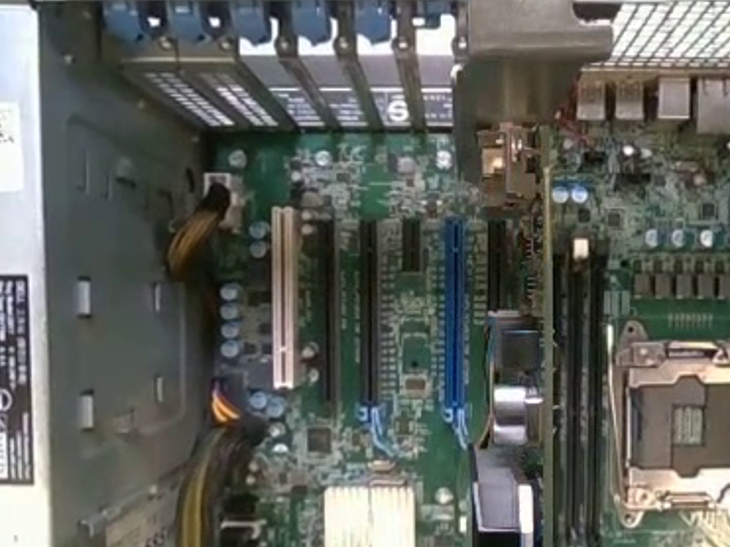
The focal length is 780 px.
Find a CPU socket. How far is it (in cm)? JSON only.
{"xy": [685, 394], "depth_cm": 37.9}
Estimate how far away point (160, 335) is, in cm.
32.4
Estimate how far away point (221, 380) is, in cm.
37.2
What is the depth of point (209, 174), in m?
0.359
